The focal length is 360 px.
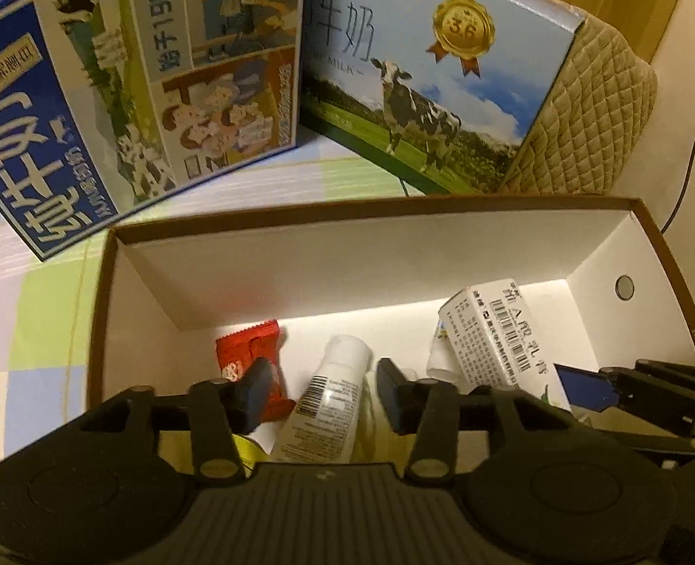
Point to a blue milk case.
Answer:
(69, 131)

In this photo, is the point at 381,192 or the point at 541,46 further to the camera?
the point at 381,192

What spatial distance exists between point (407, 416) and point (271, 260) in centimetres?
11.1

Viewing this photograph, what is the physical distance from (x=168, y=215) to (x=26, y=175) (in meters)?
0.14

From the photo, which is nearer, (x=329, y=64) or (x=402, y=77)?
(x=402, y=77)

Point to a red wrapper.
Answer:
(252, 358)

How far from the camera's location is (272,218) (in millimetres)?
158

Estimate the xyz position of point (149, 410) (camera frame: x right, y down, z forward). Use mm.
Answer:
(-50, 33, 79)

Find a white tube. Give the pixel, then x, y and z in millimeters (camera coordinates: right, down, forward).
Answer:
(329,397), at (-9, 65, 196)

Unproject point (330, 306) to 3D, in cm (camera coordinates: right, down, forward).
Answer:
(-1.2, 1.6, 24.6)

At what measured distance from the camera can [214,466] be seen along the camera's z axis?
0.197 ft

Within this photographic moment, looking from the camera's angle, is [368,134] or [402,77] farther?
[368,134]

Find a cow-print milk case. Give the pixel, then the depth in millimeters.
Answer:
(431,78), 244 millimeters

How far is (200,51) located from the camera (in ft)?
0.66

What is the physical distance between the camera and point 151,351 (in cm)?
17.5

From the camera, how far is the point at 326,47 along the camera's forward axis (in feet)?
0.91

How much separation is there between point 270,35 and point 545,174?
480mm

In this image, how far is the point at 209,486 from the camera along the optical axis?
56 mm

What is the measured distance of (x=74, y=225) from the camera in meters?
0.24

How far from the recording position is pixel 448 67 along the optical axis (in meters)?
0.23

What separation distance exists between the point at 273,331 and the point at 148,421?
15.9 cm
